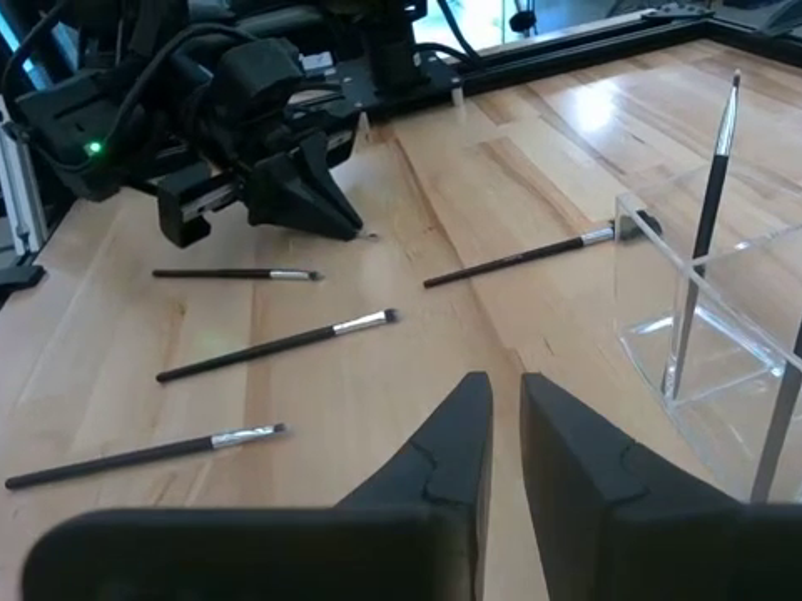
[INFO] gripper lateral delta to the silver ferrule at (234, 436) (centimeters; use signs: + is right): -11.8
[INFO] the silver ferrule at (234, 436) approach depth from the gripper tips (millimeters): 129
